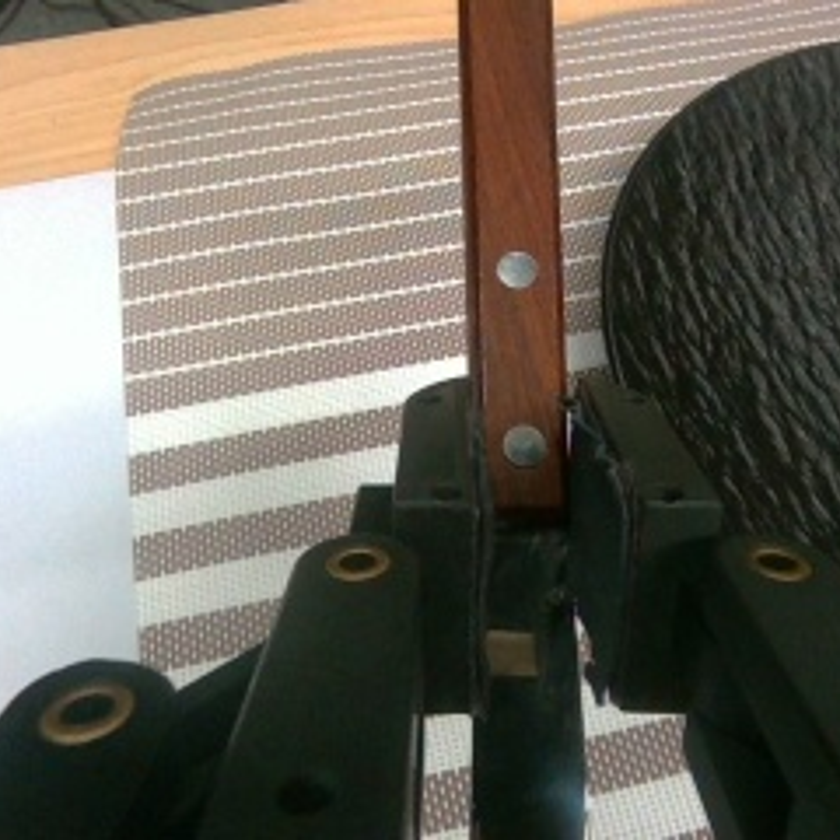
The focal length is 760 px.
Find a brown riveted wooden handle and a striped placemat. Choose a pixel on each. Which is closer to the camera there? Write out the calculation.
Brown riveted wooden handle: pixel (509, 155), depth ≈ 9.7 cm
Striped placemat: pixel (288, 190), depth ≈ 23.6 cm
Comparison: 9.7 < 23.6
Closer: brown riveted wooden handle
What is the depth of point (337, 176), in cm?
23.9
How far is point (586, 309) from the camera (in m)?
0.218
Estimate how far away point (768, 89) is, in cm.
22.5
